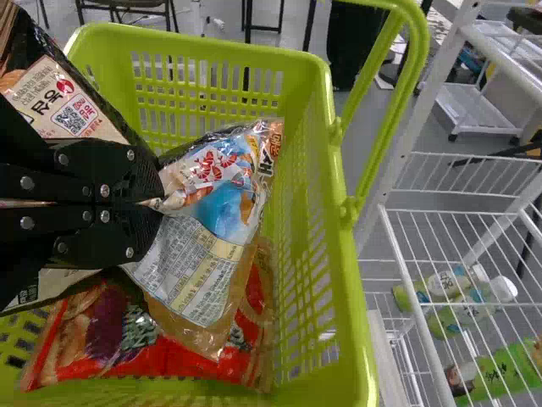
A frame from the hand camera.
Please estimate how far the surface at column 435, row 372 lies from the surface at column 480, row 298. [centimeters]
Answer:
Around 30.6 cm.
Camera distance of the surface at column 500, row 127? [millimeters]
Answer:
Around 1947 mm.
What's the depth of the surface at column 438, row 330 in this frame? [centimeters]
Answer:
Around 68.3 cm.
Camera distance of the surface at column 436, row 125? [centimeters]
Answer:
Around 203.0 cm.
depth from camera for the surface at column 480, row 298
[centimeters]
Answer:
Around 59.9 cm.
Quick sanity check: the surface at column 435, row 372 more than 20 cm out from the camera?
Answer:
Yes.
